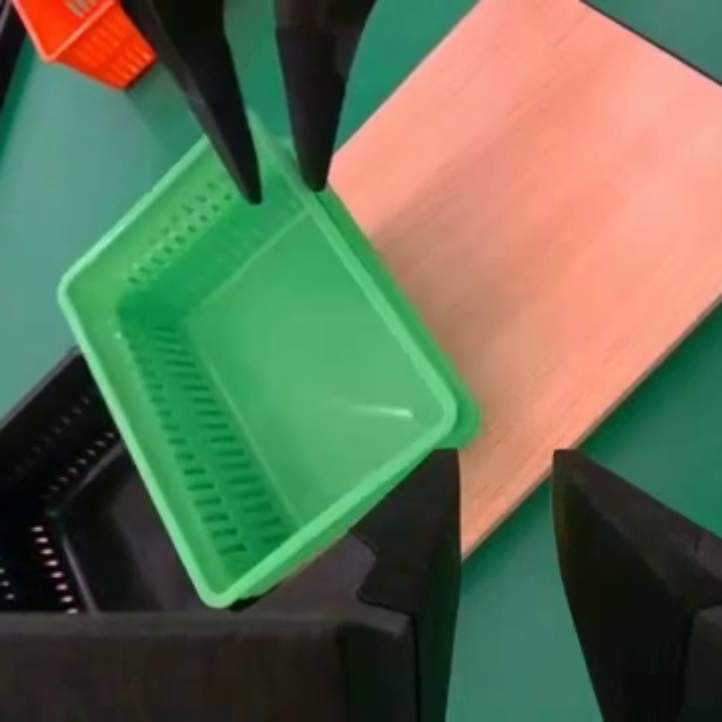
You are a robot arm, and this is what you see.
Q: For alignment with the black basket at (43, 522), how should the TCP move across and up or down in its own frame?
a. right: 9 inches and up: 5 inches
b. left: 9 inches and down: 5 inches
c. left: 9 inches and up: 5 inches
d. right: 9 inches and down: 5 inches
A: b
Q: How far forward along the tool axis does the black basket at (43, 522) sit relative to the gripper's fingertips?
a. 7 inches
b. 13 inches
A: a
